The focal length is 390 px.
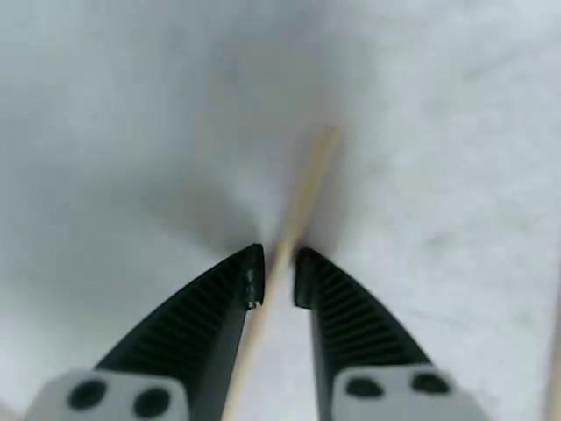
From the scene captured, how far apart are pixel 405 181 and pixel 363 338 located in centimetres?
4.6

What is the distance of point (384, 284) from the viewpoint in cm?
12.1

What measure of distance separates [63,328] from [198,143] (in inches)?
3.06

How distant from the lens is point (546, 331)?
129 mm

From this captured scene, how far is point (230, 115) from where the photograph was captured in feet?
0.34

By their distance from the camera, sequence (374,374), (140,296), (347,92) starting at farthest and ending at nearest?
(140,296) → (347,92) → (374,374)

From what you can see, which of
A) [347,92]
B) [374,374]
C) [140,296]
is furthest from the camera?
[140,296]

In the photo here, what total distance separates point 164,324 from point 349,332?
0.04 meters

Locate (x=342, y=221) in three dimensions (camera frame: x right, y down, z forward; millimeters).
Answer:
(16, 3, 116)

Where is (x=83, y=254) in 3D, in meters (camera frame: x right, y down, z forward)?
(-0.062, 0.013, 0.120)

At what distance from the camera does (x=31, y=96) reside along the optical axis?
0.339ft

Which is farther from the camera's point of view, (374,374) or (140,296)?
(140,296)

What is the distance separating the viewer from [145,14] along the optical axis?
0.315ft

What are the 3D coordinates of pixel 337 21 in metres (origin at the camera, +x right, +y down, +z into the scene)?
(0.011, -0.045, 0.094)

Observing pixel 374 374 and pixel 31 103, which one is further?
pixel 31 103

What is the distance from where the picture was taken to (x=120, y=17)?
0.10m

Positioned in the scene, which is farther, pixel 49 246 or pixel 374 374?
pixel 49 246

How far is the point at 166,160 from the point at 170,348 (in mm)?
50

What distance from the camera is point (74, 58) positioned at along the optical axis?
0.10m

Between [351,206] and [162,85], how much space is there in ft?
0.20

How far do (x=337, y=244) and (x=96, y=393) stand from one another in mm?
70

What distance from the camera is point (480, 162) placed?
110mm

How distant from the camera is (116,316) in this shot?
125 mm
